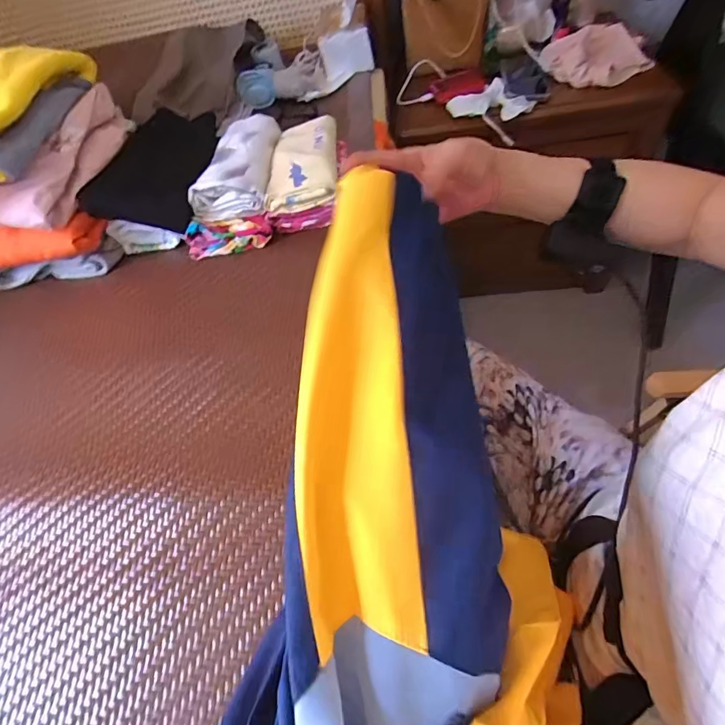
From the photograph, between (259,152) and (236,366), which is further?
(259,152)

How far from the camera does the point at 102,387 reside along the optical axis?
499mm

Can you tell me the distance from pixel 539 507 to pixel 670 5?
0.975 m

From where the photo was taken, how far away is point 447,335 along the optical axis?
0.272m

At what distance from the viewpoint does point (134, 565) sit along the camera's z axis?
37.5cm

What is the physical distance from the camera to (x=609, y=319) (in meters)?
0.947

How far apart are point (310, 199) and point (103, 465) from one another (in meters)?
0.394

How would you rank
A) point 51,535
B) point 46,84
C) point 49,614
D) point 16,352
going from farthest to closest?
point 16,352 > point 46,84 > point 51,535 > point 49,614

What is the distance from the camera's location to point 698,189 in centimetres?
37.7

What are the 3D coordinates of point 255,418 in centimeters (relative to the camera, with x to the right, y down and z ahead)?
(-10.9, 5.7, 44.1)

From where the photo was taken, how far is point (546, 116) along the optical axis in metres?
0.775

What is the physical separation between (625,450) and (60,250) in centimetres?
77.2

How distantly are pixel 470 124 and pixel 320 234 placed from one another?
15.40 inches

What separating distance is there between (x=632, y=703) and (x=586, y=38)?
98.3 cm

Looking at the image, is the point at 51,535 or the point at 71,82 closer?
the point at 51,535

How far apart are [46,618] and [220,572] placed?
15.3cm

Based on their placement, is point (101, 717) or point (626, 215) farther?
point (626, 215)

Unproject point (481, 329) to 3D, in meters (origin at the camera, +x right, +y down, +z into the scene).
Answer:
(0.304, -0.084, 1.111)

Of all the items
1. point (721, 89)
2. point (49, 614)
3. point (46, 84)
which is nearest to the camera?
point (49, 614)

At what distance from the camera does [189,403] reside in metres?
0.465

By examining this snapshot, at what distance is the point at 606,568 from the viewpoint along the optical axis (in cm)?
38.9

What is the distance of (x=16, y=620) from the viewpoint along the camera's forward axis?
0.367 metres

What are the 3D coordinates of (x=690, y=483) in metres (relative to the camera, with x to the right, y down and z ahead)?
(0.189, 0.070, 0.250)
